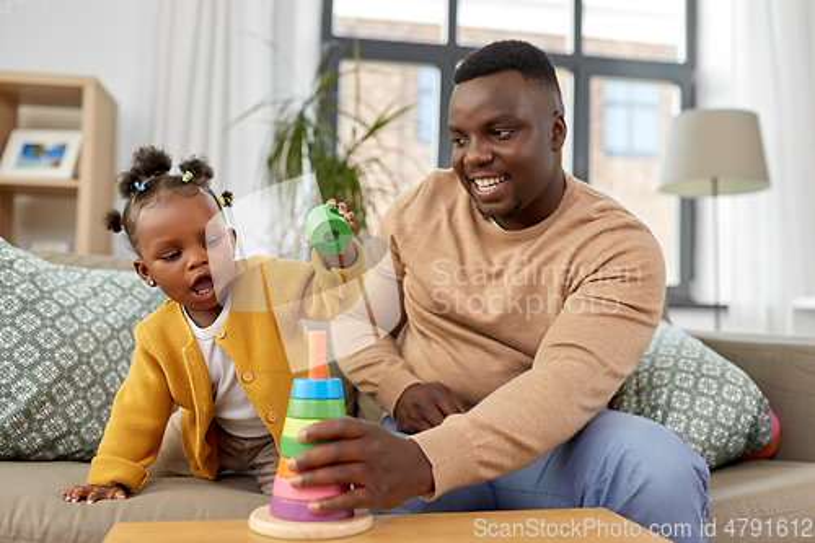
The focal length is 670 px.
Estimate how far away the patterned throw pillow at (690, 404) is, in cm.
127.3
